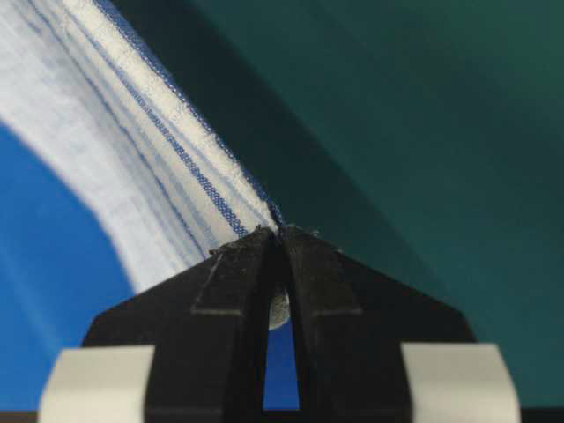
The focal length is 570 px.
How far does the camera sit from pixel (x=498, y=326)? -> 0.221 metres
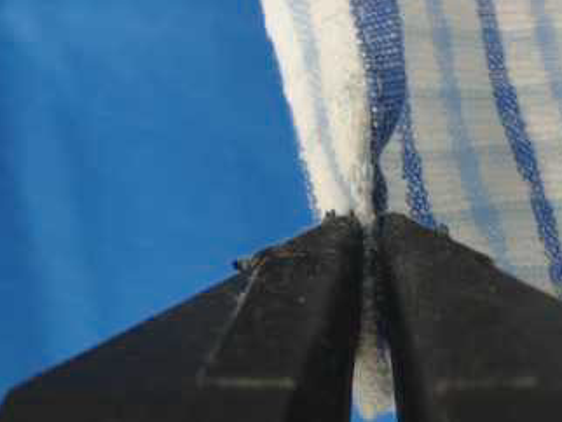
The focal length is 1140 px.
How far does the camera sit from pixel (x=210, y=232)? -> 0.280 metres
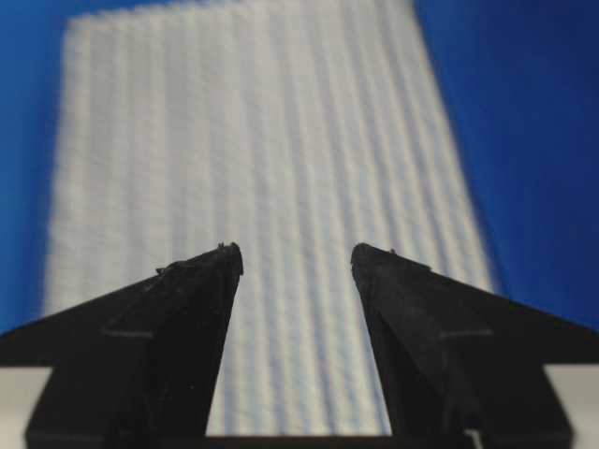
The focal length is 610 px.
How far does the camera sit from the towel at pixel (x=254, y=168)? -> 0.419 metres
